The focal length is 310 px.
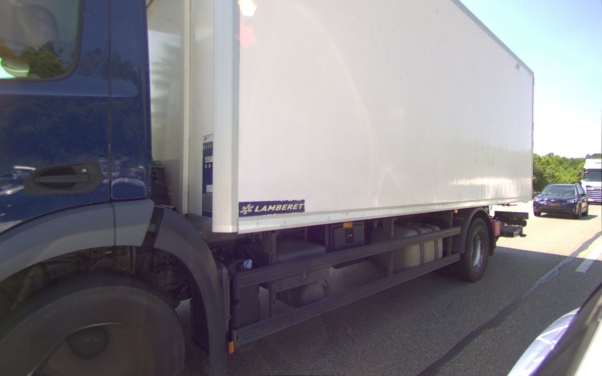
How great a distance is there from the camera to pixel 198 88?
2430mm

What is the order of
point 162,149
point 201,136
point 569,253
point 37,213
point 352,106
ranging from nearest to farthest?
point 37,213, point 162,149, point 201,136, point 352,106, point 569,253

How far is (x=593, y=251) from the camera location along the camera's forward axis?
726 cm

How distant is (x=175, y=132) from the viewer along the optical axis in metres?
1.77

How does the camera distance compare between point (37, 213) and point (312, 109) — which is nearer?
point (37, 213)

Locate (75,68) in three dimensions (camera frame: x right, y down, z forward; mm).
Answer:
(-1256, -632, 1765)

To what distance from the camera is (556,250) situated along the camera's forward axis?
723 centimetres

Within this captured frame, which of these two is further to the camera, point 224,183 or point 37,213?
point 224,183

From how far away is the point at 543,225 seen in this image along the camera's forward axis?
468 inches

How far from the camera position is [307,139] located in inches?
95.3

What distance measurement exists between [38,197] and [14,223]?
0.14 meters

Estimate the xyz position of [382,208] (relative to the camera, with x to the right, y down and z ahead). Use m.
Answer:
(0.83, 0.22, 3.03)

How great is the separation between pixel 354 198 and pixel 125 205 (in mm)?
1822

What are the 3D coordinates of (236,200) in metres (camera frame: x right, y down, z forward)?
(-0.40, 0.10, 2.05)

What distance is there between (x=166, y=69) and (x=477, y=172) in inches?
176

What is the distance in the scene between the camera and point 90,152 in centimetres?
160

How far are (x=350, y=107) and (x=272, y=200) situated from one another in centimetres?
115

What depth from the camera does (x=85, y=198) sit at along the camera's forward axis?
1.58m

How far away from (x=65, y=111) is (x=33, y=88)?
0.52ft

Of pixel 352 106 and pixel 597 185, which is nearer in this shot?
pixel 352 106

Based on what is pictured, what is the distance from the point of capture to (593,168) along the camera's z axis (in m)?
27.3

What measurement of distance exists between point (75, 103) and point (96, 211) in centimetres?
53

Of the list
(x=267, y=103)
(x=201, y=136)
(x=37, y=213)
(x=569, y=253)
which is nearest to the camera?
(x=37, y=213)
